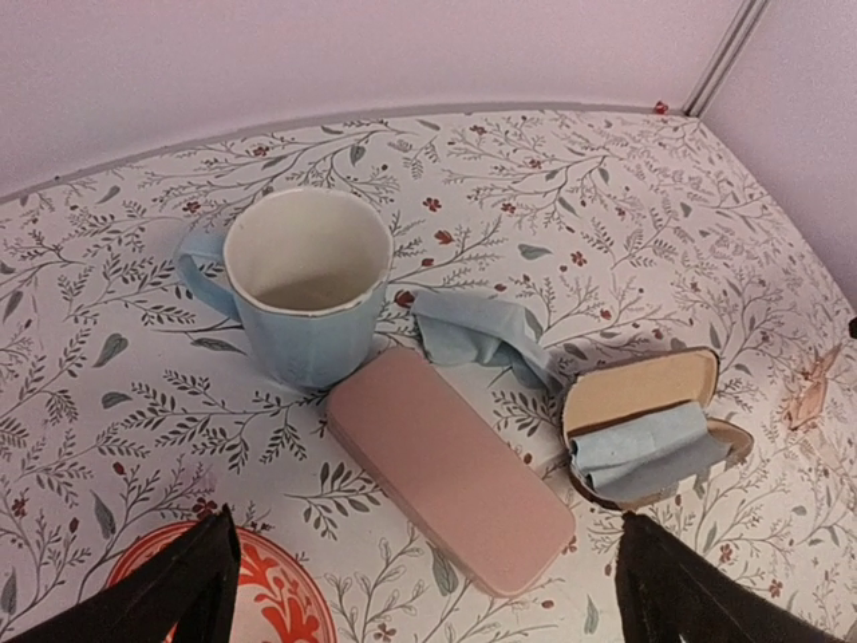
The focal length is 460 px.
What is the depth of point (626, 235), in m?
0.44
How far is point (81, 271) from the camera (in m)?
0.30
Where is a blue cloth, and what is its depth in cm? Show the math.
Location: (465, 328)
Edges: (415, 318), (546, 351)
Size in pixels = √((546 − 415)² + (351 − 318)²) = 135 px
Real size ≈ 9.7 cm
Distance from the camera = focal length × real size / size in pixels = 460 × 9.7 / 135 = 33.1 cm
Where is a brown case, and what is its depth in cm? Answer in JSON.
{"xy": [608, 395], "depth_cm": 29.0}
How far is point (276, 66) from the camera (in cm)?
38.7
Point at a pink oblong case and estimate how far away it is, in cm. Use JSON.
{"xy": [403, 422], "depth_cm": 25.7}
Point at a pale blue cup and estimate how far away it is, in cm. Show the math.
Location: (304, 255)
Edges: (244, 210), (370, 342)
Size in pixels = √((370 − 244)² + (342 − 210)²) = 182 px
Real size ≈ 9.6 cm
Distance from the camera = focal length × real size / size in pixels = 460 × 9.6 / 182 = 24.3 cm
